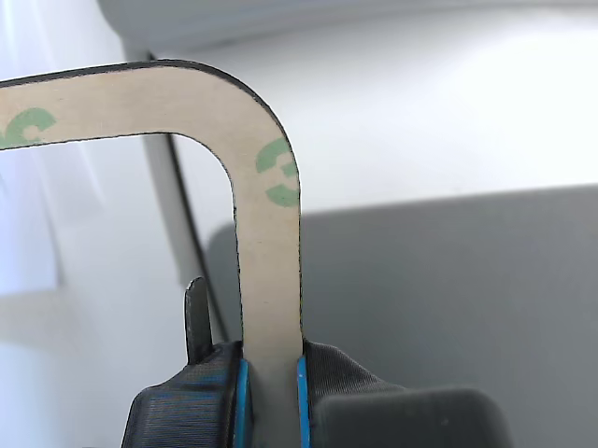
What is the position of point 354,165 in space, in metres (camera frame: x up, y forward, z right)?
(0.032, 0.284, 0.020)

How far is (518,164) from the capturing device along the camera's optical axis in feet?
0.873

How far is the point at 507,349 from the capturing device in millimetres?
296

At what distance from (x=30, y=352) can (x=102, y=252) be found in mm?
100

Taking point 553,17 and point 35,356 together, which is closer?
point 553,17

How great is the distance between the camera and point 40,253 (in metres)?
0.327

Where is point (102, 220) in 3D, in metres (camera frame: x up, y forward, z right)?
(0.009, 0.309, -0.104)

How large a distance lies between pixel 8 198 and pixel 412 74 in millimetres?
224

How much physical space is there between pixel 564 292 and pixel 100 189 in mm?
230

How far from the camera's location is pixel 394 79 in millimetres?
266

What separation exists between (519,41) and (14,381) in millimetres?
355

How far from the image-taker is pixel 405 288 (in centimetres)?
29.8

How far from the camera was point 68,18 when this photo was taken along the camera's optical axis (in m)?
0.281

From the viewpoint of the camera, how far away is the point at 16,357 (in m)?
0.361

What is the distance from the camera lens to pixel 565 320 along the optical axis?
28.3 centimetres

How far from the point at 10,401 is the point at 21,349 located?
0.053m

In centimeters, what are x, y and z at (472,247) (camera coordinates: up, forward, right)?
(-0.4, 28.4, 7.3)

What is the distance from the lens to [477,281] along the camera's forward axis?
0.288 metres

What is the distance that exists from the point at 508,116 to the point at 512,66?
0.022 m

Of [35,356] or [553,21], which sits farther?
[35,356]
